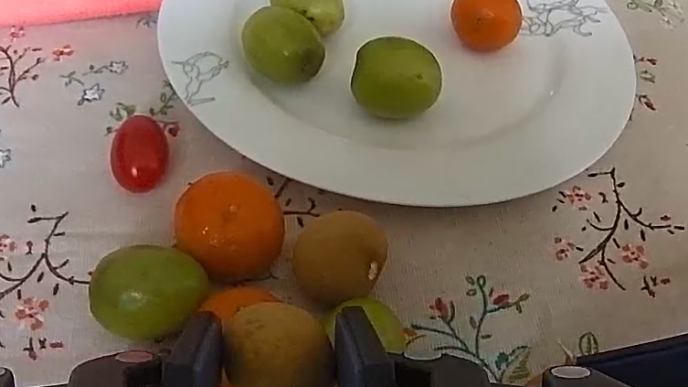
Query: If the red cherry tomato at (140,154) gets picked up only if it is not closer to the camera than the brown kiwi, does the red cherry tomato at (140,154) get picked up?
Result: yes
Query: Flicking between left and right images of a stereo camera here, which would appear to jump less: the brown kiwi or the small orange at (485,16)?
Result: the small orange
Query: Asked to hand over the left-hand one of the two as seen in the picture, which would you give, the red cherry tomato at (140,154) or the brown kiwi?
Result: the red cherry tomato
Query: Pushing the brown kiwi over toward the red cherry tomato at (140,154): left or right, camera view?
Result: left
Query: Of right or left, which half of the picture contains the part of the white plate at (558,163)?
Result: right
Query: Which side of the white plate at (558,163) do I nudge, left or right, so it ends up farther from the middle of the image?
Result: left
